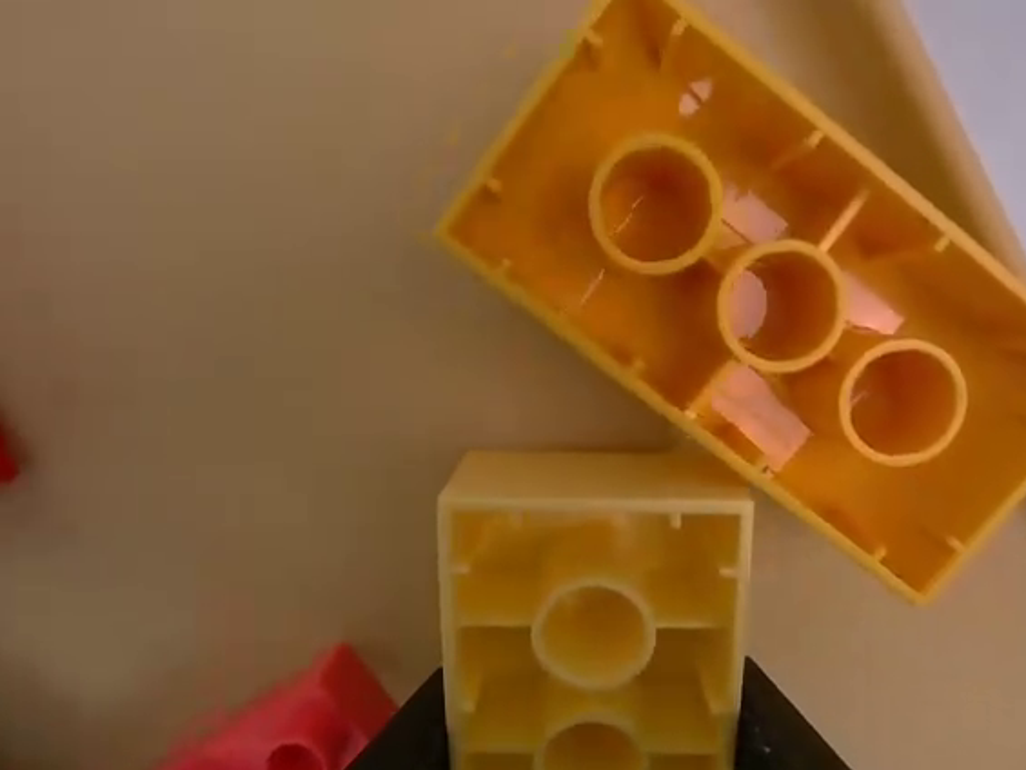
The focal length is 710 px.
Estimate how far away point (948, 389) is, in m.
0.071
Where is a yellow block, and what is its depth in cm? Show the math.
Location: (598, 480)
Opposite edges: (443, 661), (741, 661)
Size in the image = 741 − 443 = 298 px
Physical size ≈ 3.1 cm
Depth = focal length × physical size / size in the image = 710 × 3.1 / 298 = 7.4 cm
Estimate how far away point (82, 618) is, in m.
0.104
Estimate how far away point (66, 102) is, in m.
0.089
